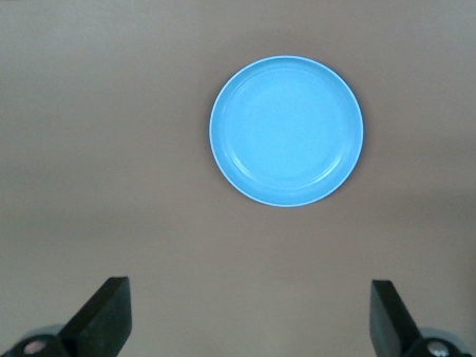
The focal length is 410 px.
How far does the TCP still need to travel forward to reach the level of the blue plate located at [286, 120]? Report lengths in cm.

Around 38.3cm

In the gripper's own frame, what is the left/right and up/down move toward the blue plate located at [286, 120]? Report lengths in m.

0.021m right / 0.042m up

